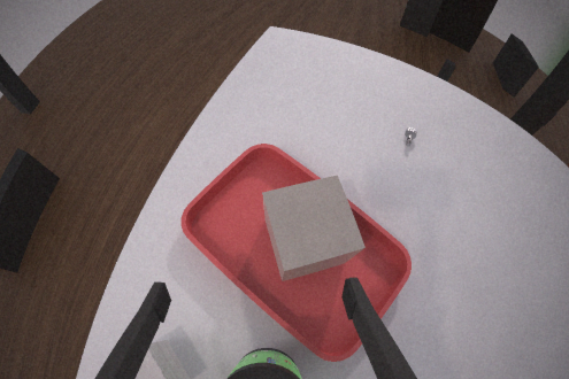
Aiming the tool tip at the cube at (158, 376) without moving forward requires 7 cm to the left and 7 cm down.
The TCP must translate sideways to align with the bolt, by 17 cm to the right.
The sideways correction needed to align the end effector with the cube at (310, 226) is 4 cm to the right.
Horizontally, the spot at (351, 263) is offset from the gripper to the right.
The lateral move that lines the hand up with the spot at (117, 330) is 14 cm to the left.
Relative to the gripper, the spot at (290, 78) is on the right.
